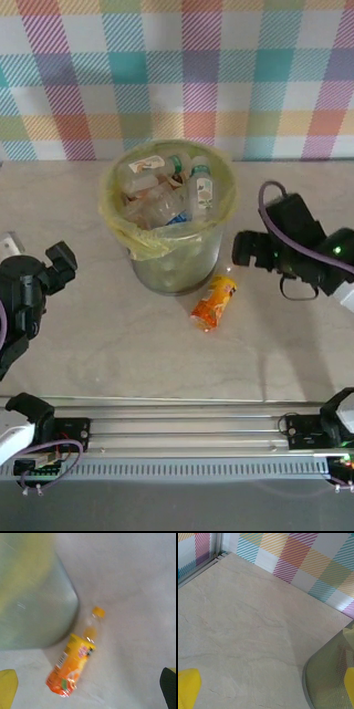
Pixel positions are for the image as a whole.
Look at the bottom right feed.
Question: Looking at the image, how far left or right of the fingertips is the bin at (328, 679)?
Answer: Probably 11.8 cm right.

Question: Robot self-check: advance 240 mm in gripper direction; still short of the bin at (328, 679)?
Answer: no

